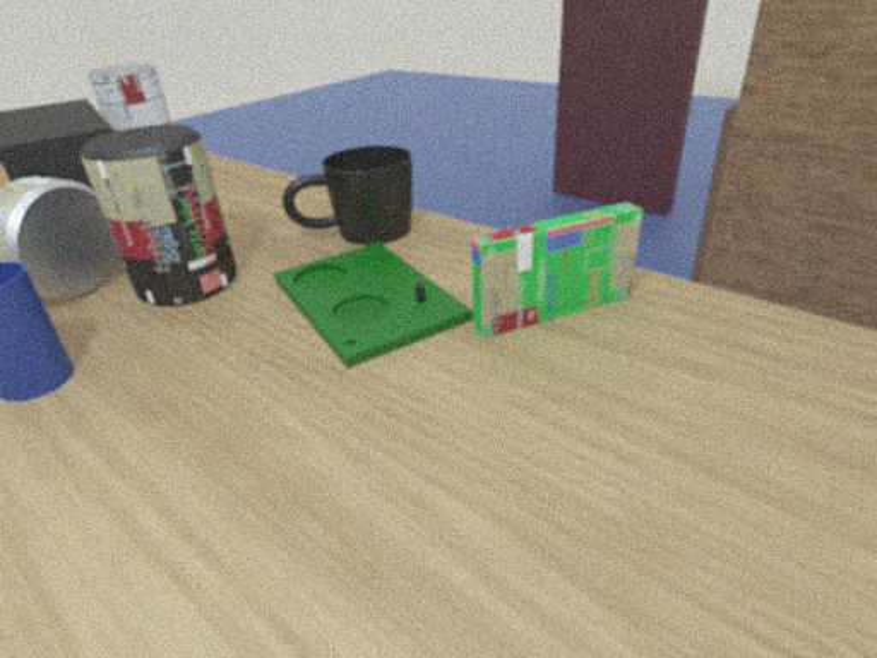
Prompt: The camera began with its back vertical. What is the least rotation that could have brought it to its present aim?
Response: 33°.

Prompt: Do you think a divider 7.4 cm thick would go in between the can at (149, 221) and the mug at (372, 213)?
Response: No.

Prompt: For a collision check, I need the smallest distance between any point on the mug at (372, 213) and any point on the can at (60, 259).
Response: 12.4 cm.

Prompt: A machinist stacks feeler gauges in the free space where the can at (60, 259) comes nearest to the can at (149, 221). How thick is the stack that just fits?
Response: 2.4 cm.

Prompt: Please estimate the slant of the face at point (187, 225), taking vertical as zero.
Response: 0°.

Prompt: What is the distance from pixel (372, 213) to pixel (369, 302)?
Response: 10.3 cm.

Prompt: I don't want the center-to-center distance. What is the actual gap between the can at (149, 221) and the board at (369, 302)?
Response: 3.0 cm.

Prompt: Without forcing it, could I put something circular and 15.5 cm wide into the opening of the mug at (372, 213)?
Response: No.

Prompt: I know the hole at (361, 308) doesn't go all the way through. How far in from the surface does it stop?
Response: 0.3 cm.

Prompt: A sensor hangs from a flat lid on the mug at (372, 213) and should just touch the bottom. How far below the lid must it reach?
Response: 6.0 cm.

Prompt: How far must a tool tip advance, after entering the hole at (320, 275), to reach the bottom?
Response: 0.5 cm.

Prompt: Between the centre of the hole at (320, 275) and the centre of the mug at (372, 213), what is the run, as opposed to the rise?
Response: 10.3 cm.

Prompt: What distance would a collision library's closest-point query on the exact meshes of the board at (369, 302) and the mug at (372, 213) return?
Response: 1.2 cm.

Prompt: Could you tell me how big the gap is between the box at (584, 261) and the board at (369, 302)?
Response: 0.9 cm.

